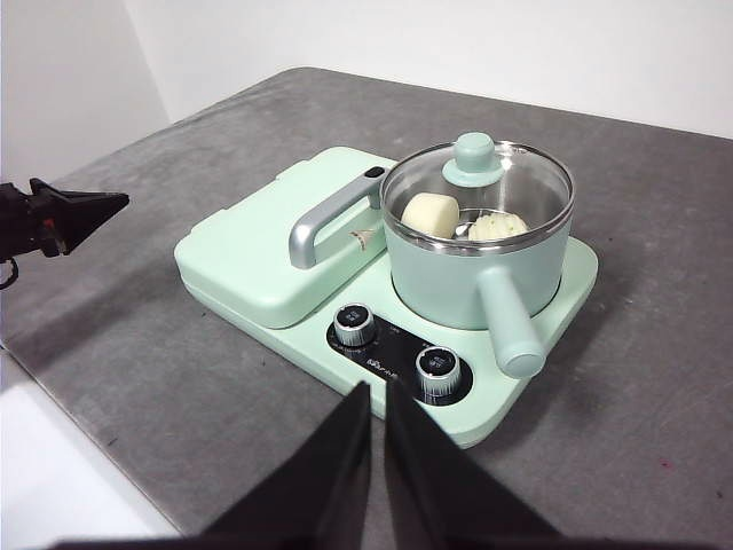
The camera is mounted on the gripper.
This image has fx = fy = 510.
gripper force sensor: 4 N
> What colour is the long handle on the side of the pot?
The pot's side handle is pale mint green.
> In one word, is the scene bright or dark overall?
Bright
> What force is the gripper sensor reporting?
The gripper force sensor reports 4 N.
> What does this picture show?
A mint green two-part cooking appliance sits on a dark grey table, with a glass-lidded pot holding two pale bun-like items on its right side and a closed cover with a silver handle on its left, while dark gripper parts show at the edges.
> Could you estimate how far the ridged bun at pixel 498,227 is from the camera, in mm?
It's 425 millimeters away.
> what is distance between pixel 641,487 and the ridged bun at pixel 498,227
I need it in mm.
Roughly 217 millimeters.
